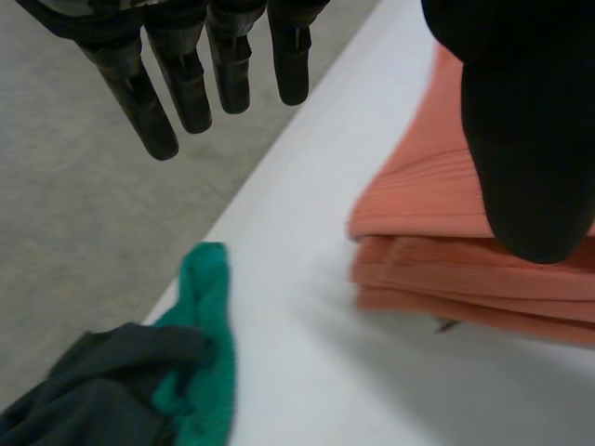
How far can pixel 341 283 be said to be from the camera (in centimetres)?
30.7

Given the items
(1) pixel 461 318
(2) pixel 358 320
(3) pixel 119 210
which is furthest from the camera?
(3) pixel 119 210

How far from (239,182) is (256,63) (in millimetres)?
244

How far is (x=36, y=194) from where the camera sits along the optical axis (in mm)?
594

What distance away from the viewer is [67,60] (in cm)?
59.5

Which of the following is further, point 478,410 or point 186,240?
point 186,240

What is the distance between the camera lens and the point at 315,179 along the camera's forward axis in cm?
47.7

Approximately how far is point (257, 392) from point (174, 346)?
0.09 meters

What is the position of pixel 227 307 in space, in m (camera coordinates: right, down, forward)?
(-0.085, 0.097, 0.435)

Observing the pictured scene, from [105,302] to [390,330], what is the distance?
589 millimetres

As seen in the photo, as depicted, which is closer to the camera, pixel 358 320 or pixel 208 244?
pixel 358 320

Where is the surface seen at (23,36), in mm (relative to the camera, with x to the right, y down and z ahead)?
(-429, -297, 567)

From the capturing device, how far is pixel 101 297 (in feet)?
2.14

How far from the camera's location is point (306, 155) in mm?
563

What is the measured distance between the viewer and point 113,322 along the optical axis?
0.67 metres

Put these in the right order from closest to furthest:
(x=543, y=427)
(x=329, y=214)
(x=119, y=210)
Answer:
(x=543, y=427)
(x=329, y=214)
(x=119, y=210)

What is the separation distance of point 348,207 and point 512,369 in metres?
0.22

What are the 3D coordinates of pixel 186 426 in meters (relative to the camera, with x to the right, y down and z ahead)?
(-0.093, 0.167, 0.302)

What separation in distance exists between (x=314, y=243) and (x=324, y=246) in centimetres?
2.0

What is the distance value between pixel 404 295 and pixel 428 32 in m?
0.43

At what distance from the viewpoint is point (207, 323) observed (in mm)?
400

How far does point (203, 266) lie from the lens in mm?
507

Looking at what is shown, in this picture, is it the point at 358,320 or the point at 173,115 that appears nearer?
the point at 358,320
